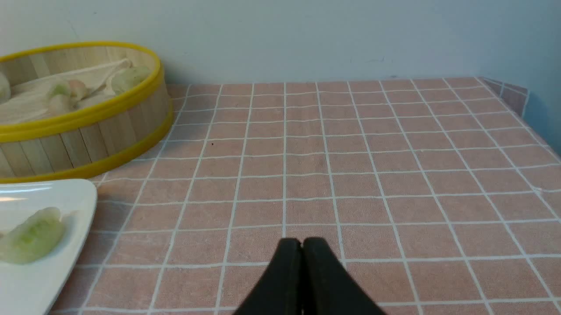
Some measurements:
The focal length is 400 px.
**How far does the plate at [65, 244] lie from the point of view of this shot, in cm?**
31.9 centimeters

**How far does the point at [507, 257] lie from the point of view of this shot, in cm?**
30.6 centimeters

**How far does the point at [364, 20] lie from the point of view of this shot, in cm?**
55.3 centimeters

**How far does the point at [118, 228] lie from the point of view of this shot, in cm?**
34.7 centimeters

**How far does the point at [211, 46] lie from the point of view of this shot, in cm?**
57.9 centimeters

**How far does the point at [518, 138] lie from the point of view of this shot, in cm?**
45.0 centimeters

